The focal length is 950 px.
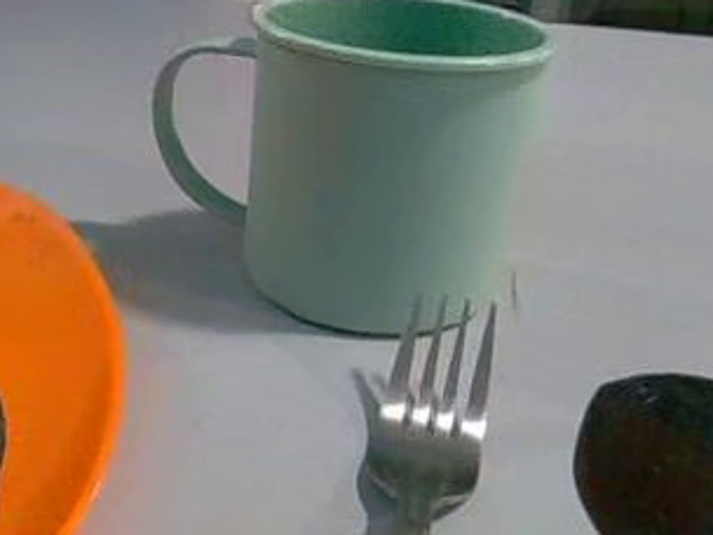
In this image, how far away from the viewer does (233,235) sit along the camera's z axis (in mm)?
319

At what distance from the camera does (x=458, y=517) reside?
0.201 metres

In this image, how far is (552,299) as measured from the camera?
0.979 feet

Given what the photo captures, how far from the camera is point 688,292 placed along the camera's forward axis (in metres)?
0.314

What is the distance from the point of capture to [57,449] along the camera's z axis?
0.624 ft

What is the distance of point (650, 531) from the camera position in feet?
0.306

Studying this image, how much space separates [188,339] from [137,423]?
41 millimetres

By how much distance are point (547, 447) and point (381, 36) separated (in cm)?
14.2

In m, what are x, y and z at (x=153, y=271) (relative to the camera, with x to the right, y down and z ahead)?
(-0.062, 0.001, 0.288)

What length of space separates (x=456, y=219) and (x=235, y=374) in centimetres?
7.1

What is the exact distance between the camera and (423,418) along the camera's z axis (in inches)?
8.64

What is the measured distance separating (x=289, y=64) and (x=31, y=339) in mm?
95

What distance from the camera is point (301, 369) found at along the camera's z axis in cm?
24.7

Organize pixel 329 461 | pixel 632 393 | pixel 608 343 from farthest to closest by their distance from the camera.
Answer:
1. pixel 608 343
2. pixel 329 461
3. pixel 632 393

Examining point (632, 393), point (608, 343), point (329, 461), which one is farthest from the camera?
point (608, 343)

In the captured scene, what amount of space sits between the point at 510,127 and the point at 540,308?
0.063 metres

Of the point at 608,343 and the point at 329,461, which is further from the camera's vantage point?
the point at 608,343

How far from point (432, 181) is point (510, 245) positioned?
0.300ft

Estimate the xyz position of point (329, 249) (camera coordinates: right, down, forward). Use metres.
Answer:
(-0.008, -0.004, 0.262)

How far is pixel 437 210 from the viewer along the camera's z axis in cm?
25.5

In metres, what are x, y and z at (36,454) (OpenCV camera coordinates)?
(-0.067, 0.039, 0.190)

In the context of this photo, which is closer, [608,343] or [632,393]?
[632,393]
